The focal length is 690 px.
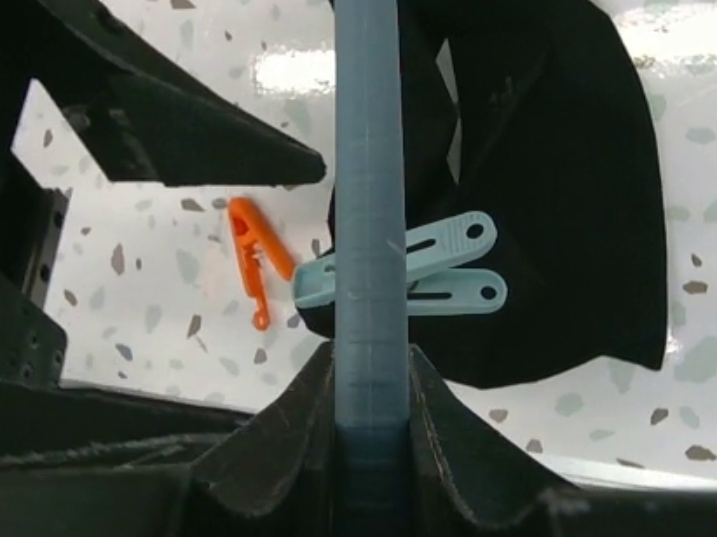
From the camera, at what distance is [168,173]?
0.769 feet

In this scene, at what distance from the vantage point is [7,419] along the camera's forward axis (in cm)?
14.1

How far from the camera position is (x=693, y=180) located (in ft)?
0.995

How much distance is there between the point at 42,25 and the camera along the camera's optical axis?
17.9 centimetres

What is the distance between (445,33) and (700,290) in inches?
6.83

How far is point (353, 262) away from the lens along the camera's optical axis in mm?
102

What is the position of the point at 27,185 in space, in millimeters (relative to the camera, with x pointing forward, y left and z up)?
(215, 103, 26)

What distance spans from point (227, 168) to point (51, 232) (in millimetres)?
59

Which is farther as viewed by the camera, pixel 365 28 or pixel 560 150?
pixel 560 150

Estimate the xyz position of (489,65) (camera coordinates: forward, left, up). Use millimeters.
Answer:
(334, -64, 99)

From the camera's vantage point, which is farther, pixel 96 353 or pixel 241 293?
pixel 96 353

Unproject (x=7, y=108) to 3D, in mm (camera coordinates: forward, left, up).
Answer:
(187, 95, 43)

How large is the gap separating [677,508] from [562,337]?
318 mm

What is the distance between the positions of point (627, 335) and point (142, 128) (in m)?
0.237

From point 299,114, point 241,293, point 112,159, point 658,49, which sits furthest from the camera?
point 241,293

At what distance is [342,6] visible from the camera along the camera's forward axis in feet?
0.386

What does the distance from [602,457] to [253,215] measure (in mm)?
230

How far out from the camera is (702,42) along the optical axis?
0.965 ft

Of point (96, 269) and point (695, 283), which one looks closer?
point (695, 283)

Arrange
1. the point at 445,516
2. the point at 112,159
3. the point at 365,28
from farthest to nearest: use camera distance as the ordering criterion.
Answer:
the point at 112,159
the point at 365,28
the point at 445,516

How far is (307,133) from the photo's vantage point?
1.264ft

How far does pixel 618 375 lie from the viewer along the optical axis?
33.0 centimetres

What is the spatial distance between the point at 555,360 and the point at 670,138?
0.119 meters
